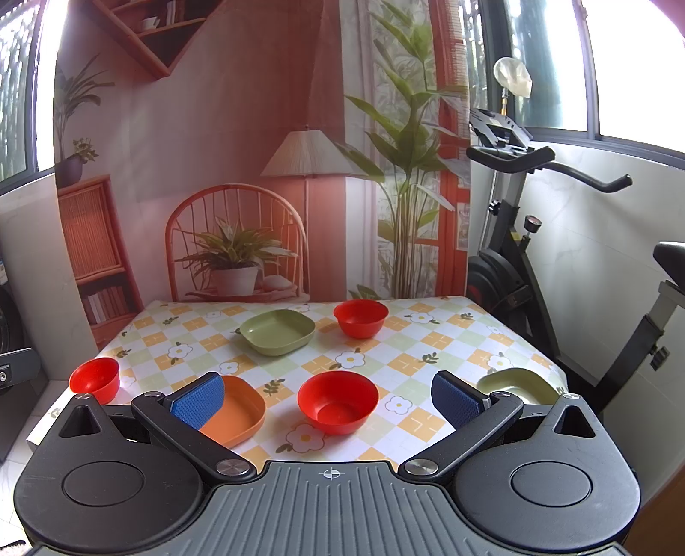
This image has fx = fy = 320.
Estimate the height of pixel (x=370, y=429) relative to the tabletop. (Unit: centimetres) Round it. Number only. 0
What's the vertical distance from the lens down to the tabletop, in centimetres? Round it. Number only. 37
